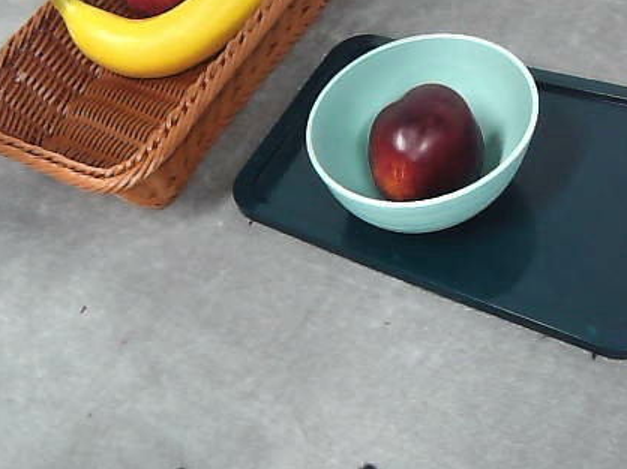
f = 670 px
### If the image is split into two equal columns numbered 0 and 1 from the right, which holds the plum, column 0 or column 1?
column 0

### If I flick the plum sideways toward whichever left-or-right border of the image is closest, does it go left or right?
right

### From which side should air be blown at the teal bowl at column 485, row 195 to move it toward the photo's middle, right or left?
right

